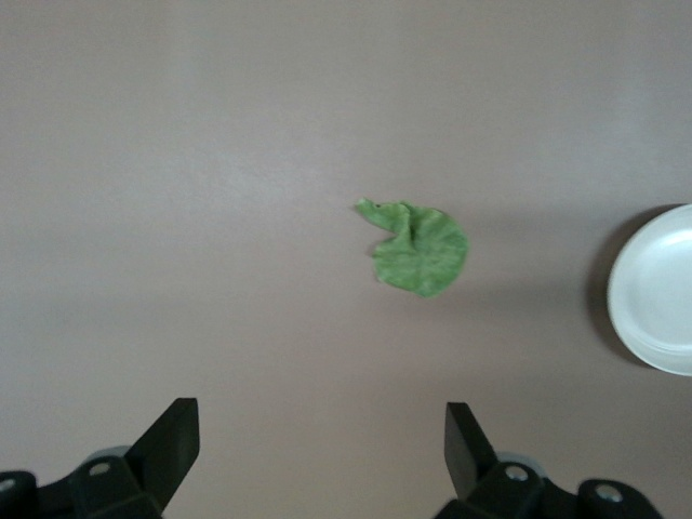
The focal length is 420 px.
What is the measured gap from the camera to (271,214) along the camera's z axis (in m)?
0.51

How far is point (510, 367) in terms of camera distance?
0.52 m

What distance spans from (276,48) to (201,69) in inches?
3.68

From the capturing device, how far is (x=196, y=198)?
0.52 m

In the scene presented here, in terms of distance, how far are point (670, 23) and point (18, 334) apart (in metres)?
0.88

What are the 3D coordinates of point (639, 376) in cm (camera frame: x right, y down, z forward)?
(35.4, 13.7, 50.6)

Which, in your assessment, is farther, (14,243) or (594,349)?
(14,243)

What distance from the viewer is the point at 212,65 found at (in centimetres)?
49.4

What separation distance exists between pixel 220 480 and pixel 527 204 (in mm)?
539

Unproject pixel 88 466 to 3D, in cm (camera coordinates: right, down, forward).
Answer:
(-6.8, 5.3, 10.9)

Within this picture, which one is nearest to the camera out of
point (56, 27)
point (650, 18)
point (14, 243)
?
point (650, 18)

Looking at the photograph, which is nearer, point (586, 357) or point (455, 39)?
point (455, 39)

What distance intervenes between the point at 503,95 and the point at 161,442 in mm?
486

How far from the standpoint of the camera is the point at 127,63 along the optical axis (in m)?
0.50

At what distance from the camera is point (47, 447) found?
1.920ft

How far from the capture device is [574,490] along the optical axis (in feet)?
1.75

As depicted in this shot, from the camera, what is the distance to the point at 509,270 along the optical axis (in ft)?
1.65

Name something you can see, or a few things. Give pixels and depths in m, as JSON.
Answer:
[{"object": "lettuce", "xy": [416, 247], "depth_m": 0.500}, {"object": "cream-white plate", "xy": [656, 290], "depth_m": 0.484}]
